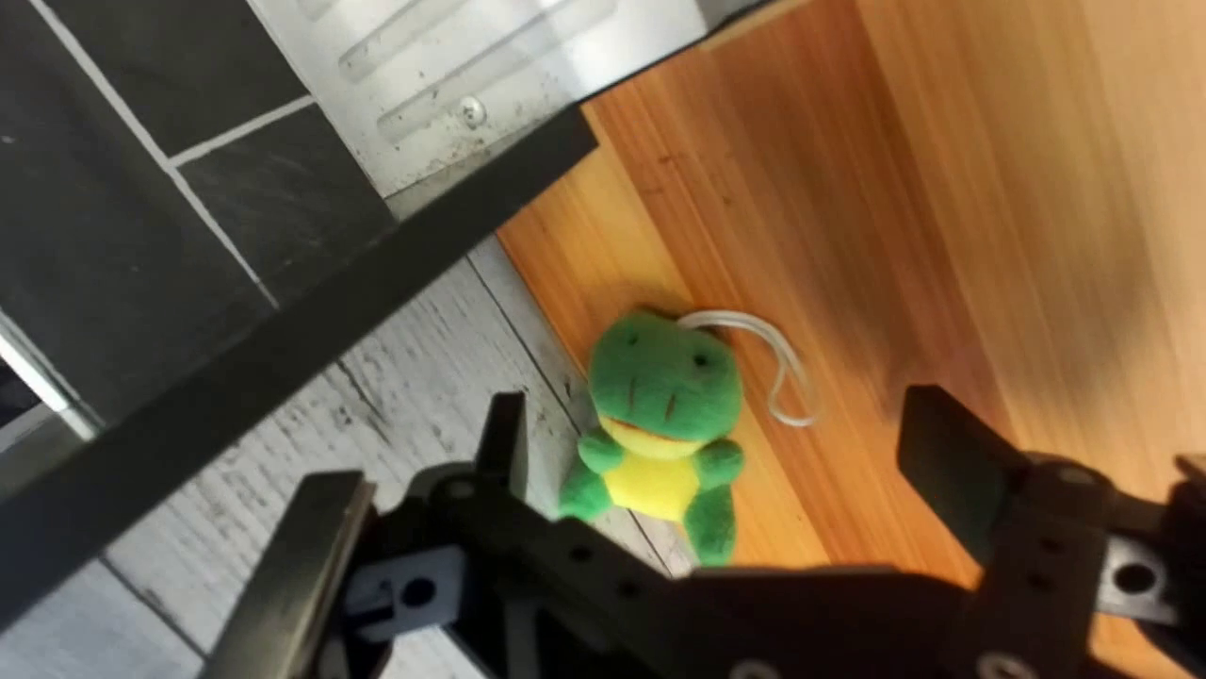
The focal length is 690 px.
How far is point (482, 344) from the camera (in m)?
0.190
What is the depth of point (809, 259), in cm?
15.7
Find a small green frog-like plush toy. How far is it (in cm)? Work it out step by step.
Position in the image: (660, 460)
Endpoints: (600, 421), (741, 454)
Size in pixels = √((741 − 600)² + (454 − 421)²) = 145 px
Physical size ≈ 3.7 cm
Depth = focal length × physical size ÷ size in pixels = 690 × 3.7 ÷ 145 = 17.6 cm
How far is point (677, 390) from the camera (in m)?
0.165
